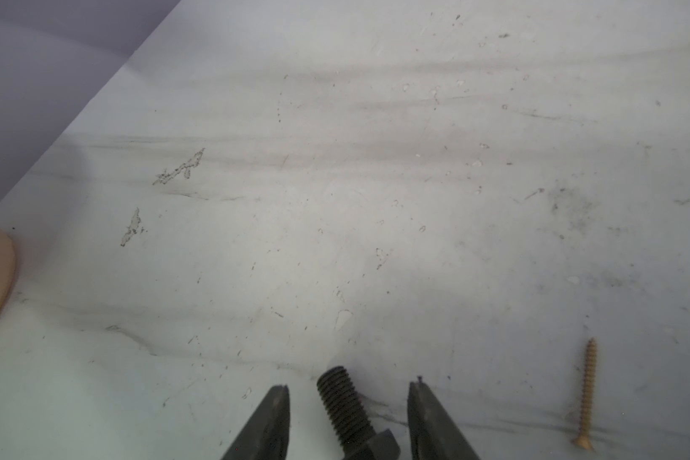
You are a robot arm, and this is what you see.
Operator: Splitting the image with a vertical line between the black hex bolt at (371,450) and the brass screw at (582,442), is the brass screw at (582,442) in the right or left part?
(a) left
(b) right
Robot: b
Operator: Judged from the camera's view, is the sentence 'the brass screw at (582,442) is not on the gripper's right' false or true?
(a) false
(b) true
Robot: a
